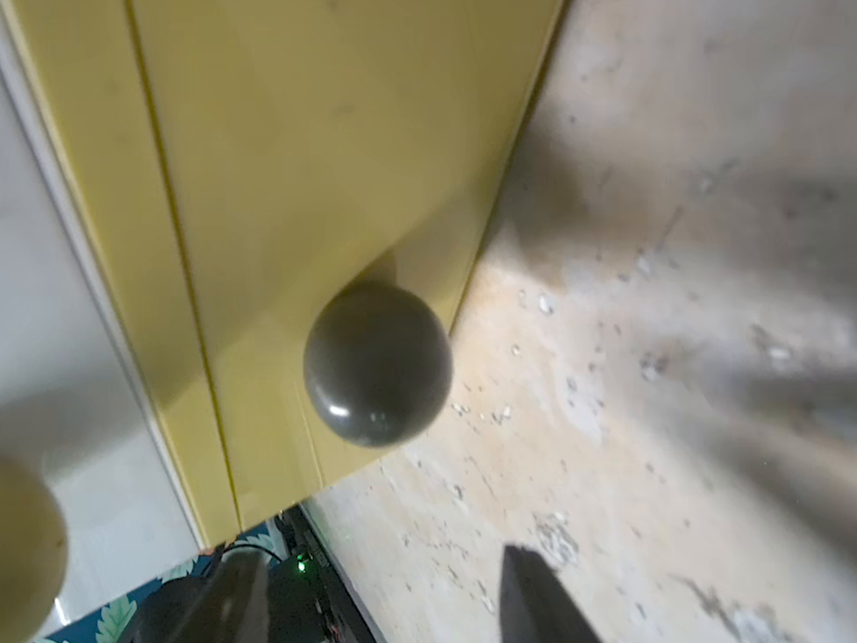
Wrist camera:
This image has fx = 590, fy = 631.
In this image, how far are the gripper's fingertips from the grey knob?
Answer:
~35 millimeters
